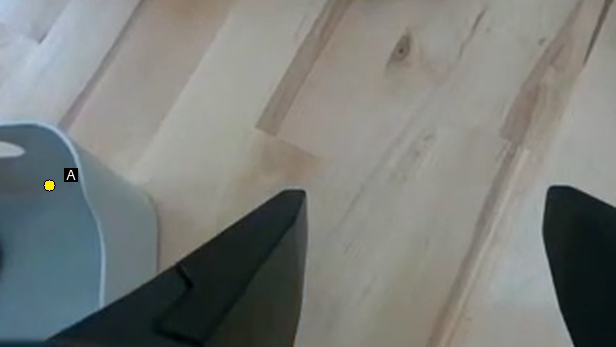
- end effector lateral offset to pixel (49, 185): Left by 0.16m.
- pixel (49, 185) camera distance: 0.28m.
